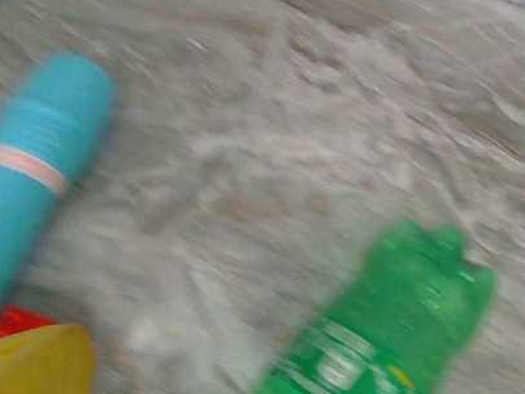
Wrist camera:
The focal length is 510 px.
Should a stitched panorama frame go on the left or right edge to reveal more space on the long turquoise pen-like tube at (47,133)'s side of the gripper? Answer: left
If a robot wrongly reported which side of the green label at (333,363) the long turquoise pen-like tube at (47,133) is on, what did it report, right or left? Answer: right
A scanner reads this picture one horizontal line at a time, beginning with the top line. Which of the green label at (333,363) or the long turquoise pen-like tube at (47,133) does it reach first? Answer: the long turquoise pen-like tube
